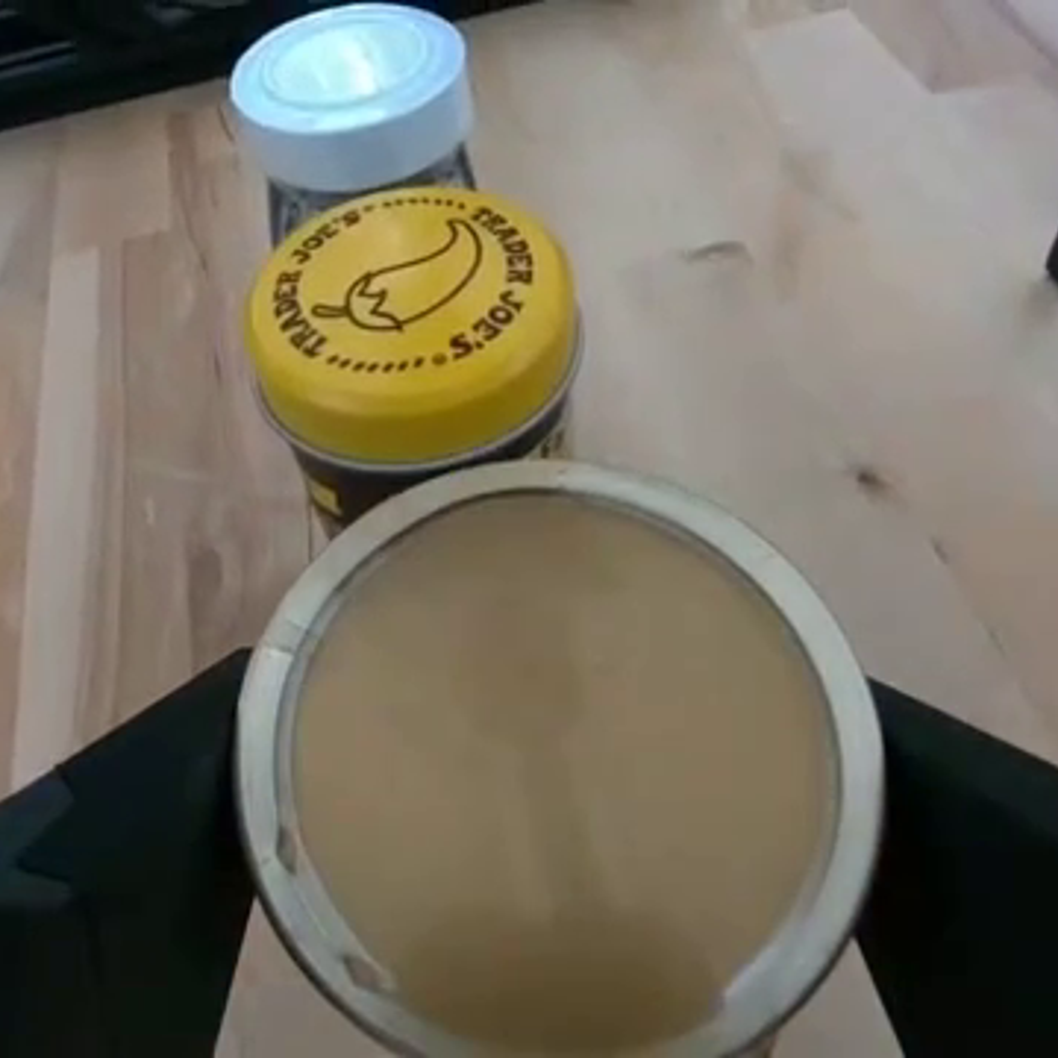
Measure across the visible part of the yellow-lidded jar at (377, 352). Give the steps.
Physical size ≈ 4.7 cm
Opposite edges: (260, 392), (572, 288)
Size in pixels = √((572 - 260)² + (392 - 288)²) = 329 px
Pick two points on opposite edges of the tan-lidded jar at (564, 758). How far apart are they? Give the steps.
Physical size ≈ 5.6 cm
Opposite edges: (239, 755), (880, 762)
Size in pixels = √((880 - 239)² + (762 - 755)²) = 641 px
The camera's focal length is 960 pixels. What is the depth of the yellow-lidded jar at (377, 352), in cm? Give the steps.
Distance from the camera = focal length × physical size / size in pixels = 960 × 4.7 / 329 = 13.7 cm
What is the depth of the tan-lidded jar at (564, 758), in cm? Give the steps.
Distance from the camera = focal length × physical size / size in pixels = 960 × 5.6 / 641 = 8.4 cm
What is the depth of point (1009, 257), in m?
0.277
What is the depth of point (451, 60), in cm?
17.4
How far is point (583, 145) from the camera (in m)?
0.334
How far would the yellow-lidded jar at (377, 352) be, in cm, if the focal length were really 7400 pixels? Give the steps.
Distance from the camera = focal length × physical size / size in pixels = 7400 × 4.7 / 329 = 105.7 cm
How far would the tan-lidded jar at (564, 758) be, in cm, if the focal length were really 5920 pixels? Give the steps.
Distance from the camera = focal length × physical size / size in pixels = 5920 × 5.6 / 641 = 51.7 cm
